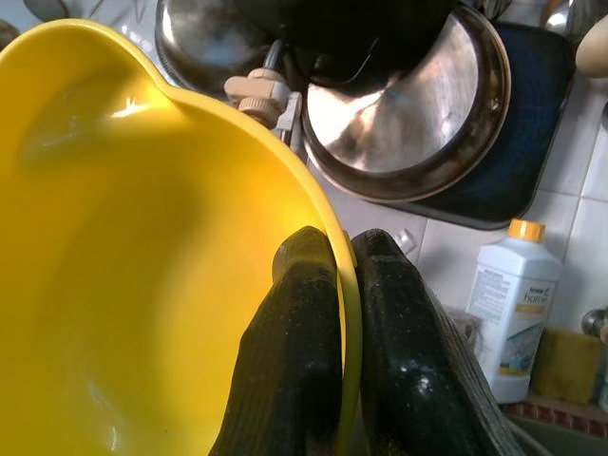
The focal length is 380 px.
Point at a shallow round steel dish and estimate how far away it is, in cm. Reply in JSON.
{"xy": [395, 137], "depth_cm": 47.4}
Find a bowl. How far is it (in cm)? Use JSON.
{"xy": [102, 142], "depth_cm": 13.2}
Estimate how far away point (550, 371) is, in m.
0.508
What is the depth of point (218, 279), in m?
0.135
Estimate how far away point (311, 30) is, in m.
0.399
